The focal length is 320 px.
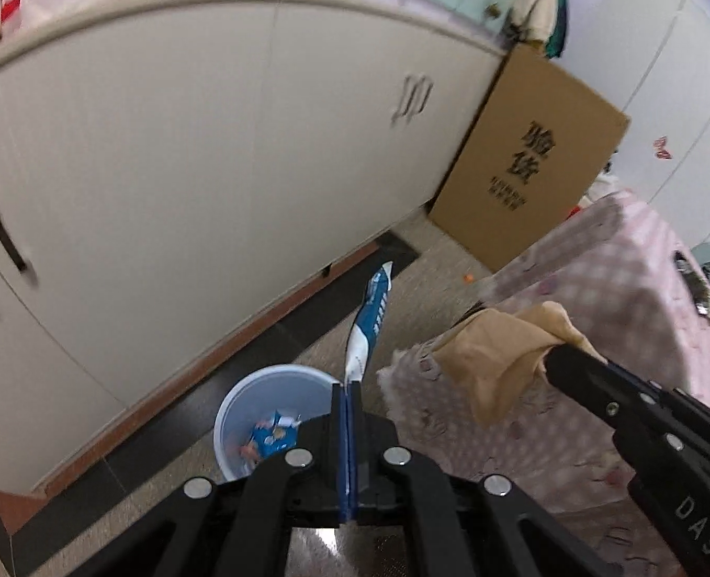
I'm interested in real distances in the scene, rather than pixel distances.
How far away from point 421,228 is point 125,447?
1.251 metres

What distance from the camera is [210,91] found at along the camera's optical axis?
0.941ft

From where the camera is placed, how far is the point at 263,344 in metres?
0.816

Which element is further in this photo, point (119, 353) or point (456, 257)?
point (456, 257)

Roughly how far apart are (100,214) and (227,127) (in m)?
0.186

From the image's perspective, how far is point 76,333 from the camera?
32.7 cm

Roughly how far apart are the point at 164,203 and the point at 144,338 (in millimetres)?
264

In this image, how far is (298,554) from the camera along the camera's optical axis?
0.517 m

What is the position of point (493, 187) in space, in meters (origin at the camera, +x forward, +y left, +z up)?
(1.067, -0.506, 0.375)

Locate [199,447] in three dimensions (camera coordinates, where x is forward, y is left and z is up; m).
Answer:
(0.612, 0.356, -0.360)

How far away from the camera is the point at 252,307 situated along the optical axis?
2.441ft

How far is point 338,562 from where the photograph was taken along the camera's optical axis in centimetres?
52.6

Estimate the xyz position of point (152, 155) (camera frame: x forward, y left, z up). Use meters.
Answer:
(0.287, 0.223, 0.154)

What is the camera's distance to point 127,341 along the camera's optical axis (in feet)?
1.443

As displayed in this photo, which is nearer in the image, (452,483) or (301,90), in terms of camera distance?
(452,483)

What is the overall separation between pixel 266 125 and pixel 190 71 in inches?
6.09

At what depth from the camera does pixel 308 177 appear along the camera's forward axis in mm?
565

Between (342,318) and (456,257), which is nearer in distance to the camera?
(342,318)

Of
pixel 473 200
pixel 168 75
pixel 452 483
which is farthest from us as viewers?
pixel 473 200

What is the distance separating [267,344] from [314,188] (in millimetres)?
432

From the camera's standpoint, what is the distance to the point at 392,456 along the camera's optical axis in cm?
7.5

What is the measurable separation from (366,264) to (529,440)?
840 mm

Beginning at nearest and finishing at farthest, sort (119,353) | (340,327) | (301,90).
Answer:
1. (301,90)
2. (119,353)
3. (340,327)
